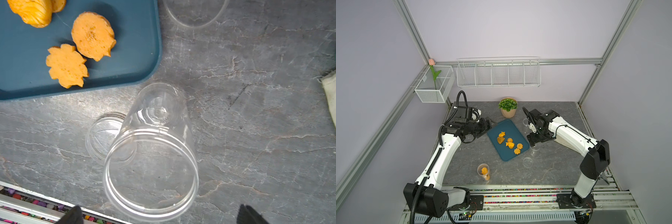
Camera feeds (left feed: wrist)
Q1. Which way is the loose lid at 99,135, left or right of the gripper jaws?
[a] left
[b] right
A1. a

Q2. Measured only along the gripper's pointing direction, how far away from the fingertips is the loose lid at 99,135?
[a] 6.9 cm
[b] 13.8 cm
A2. b

